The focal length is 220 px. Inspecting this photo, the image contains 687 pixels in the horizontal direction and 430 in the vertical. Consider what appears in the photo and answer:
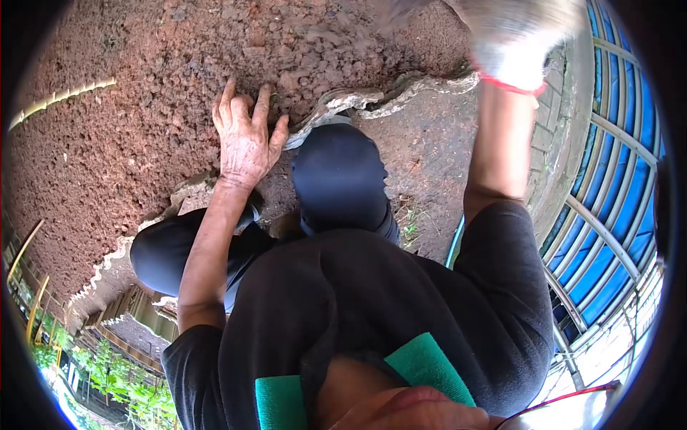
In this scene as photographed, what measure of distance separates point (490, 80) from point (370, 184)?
177 millimetres

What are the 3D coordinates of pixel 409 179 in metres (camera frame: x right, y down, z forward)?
(0.269, -0.114, 0.772)

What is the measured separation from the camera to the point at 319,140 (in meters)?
0.229

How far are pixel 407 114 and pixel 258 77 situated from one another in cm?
50.2

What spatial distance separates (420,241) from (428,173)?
340 millimetres

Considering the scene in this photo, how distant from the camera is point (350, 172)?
0.760ft

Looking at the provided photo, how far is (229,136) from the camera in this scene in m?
0.259

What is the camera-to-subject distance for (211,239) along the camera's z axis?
0.876 feet

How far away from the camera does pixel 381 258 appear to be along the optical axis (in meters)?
0.213

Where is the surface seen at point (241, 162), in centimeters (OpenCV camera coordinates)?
(-13.0, -6.7, 27.8)

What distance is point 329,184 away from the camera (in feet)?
0.764

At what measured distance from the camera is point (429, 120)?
2.139 ft

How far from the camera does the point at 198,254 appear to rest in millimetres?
258

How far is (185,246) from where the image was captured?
0.987ft

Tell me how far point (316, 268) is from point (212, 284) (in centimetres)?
17.1

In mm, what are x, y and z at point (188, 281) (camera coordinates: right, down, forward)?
(-203, 97, 241)
